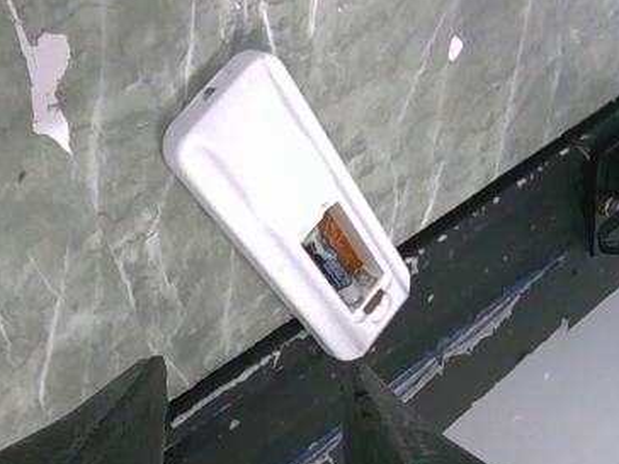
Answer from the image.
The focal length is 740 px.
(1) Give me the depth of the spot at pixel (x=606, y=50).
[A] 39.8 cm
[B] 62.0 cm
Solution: A
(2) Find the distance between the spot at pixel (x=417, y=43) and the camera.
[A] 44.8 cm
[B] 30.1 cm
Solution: B
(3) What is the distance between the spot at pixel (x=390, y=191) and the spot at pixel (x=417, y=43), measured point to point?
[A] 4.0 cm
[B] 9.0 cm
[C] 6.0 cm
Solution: C
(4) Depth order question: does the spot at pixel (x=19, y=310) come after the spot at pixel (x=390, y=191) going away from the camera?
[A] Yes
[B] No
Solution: B
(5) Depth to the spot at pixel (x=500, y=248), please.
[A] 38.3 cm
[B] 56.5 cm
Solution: A
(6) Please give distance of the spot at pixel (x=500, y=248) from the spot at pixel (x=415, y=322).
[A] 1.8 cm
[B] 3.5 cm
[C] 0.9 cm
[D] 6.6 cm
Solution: D
